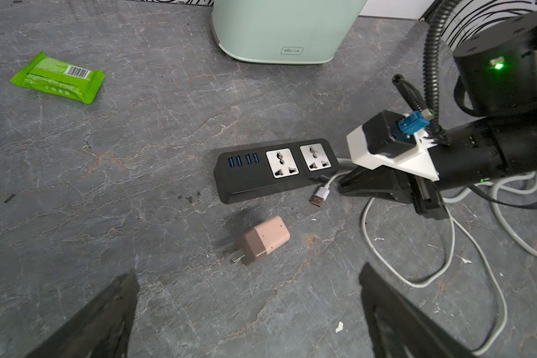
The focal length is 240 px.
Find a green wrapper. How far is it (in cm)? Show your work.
Position in the image: (52, 76)
Edges: (53, 94), (62, 61)
Span in the image = √((62 - 53)² + (94 - 61)²) = 34 px
Actual span ≈ 4.1 cm
Distance from the camera = focal length × actual span / span in the image = 240 × 4.1 / 34 = 28.9 cm
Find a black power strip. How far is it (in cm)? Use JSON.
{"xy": [259, 171], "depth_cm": 28.0}
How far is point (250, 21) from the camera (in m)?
0.337
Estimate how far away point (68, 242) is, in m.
0.226
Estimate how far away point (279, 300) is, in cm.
24.8
